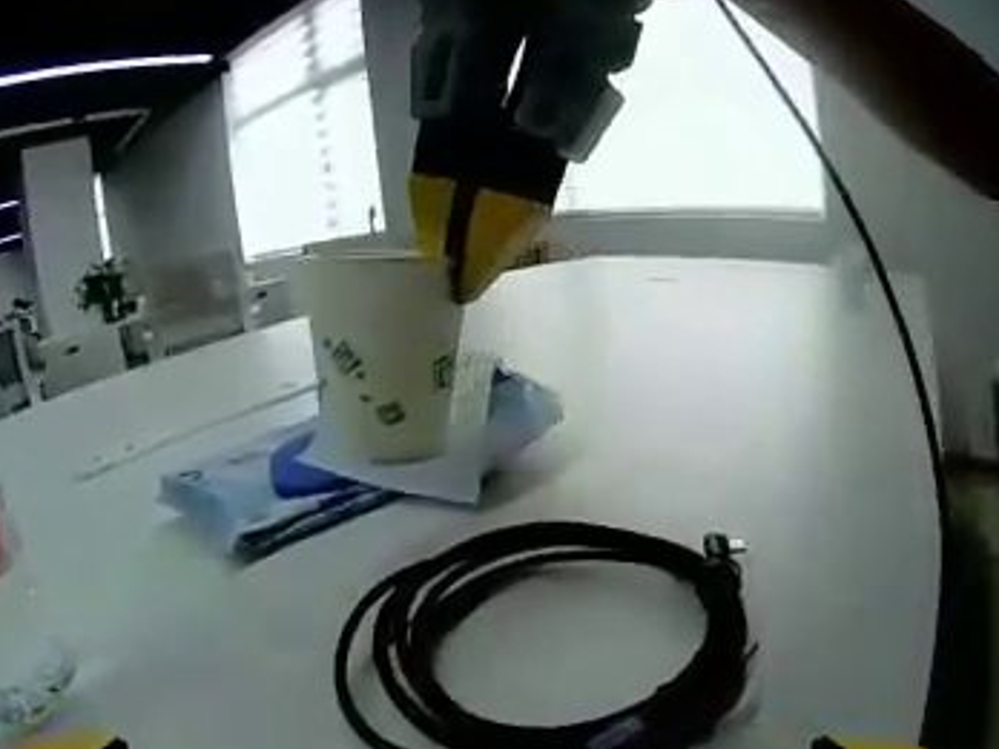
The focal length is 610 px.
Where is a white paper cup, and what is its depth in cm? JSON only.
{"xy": [386, 317], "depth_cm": 21.5}
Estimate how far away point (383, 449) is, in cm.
24.2
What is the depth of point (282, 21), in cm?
339.9
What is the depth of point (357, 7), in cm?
297.7
